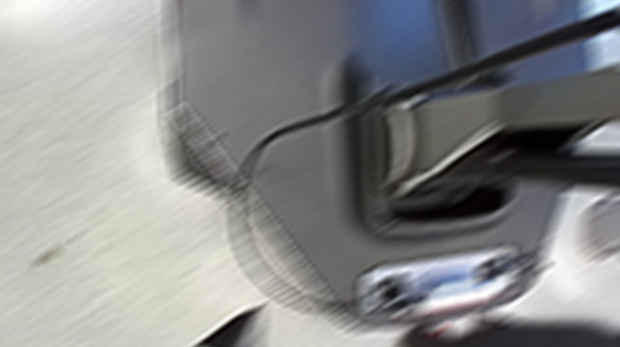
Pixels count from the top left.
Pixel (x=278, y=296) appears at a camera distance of 27.8 inches.
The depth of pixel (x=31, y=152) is 24.1 inches.
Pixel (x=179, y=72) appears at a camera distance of 15.4 inches.
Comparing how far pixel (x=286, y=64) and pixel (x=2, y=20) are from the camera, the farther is pixel (x=2, y=20).
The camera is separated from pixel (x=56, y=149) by 24.5 inches.
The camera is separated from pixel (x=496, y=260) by 18.9 inches.
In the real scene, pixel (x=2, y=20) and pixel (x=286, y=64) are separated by 22.0 inches, point to point.
